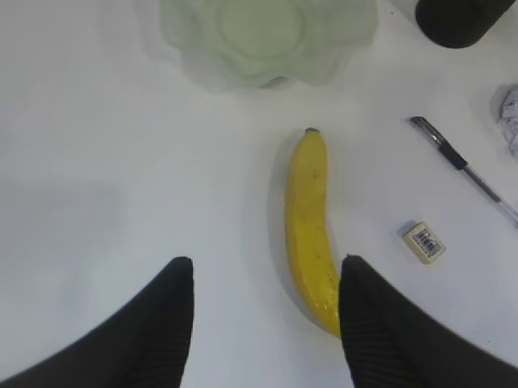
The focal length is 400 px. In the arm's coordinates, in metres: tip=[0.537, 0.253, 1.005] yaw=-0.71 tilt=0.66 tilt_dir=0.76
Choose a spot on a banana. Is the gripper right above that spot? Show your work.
Banana: at (312, 264)
Going straight down, the gripper lands at: (239, 293)
Error right in the picture ~ 0.055 m
Error up in the picture ~ 0.022 m
Picture right, in the arm's axes = (cos(yaw), sin(yaw)) = (cos(-0.71), sin(-0.71)) = (0.758, -0.652)
Picture up, in the arm's axes = (-sin(yaw), cos(yaw)) = (0.652, 0.758)
Move = error right * picture right + error up * picture up = 0.055 * (0.758, -0.652) + 0.022 * (0.652, 0.758) = (0.056, -0.019) m
Goal = tip + move = (0.537, 0.253) + (0.056, -0.019) = (0.593, 0.234) m
Distance to move = sqrt(0.056**2 + (-0.019)**2) = 0.059 m
Lined up (within 0.02 m)? 0.059 >= 0.02, so no
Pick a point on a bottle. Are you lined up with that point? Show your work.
Bottle: at (454, 23)
Going straight down, the gripper lands at: (239, 293)
Error right in the picture ~ 0.208 m
Error up in the picture ~ 0.266 m
Picture right, in the arm's axes = (cos(yaw), sin(yaw)) = (cos(-0.71), sin(-0.71)) = (0.758, -0.652)
Picture up, in the arm's axes = (-sin(yaw), cos(yaw)) = (0.652, 0.758)
Move = error right * picture right + error up * picture up = 0.208 * (0.758, -0.652) + 0.266 * (0.652, 0.758) = (0.331, 0.066) m
Goal = tip + move = (0.537, 0.253) + (0.331, 0.066) = (0.868, 0.319) m
Distance to move = sqrt(0.331**2 + 0.066**2) = 0.338 m
Lined up (within 0.02 m)? 0.338 >= 0.02, so no
